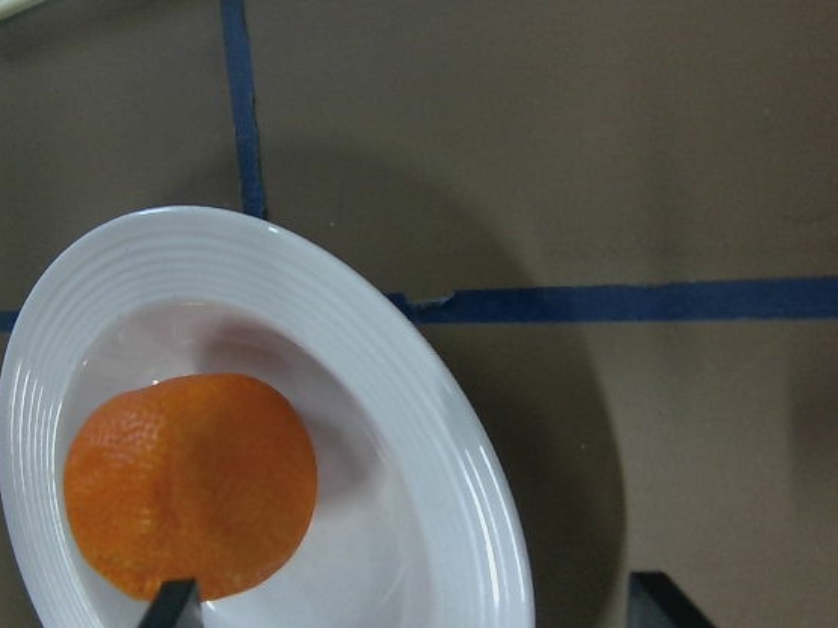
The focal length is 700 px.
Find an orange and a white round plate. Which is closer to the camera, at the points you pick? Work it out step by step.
Orange: at (192, 470), depth: about 19.1 cm
White round plate: at (400, 601), depth: about 22.7 cm
Comparison: 19.1 < 22.7
Closer to the camera: orange
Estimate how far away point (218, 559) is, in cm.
19.3
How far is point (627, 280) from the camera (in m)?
0.184
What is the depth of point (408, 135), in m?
0.207
